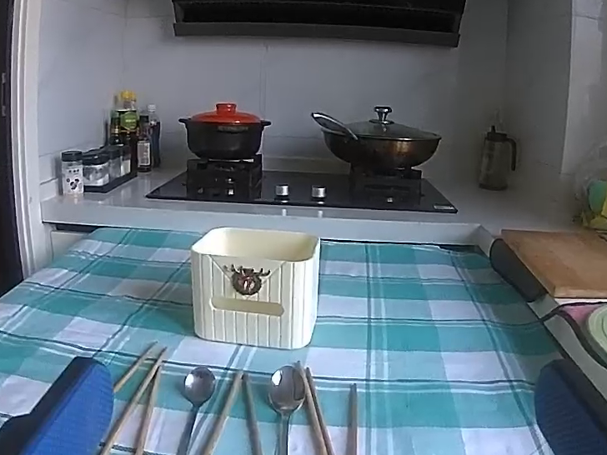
### Please compare the wooden board near (574, 265) and the red-lidded pot and say which is nearer to the camera.
Depth-wise, of the wooden board near (574, 265) and the red-lidded pot, the nearer is the wooden board.

### How wide is the red-lidded pot from the gripper's point of view, in meters?
The red-lidded pot has a width of 0.21 meters.

### depth from camera for the stove near (222, 182)
I need it in meters.
Relative to the camera, the stove near (222, 182) sits at a depth of 1.35 meters.

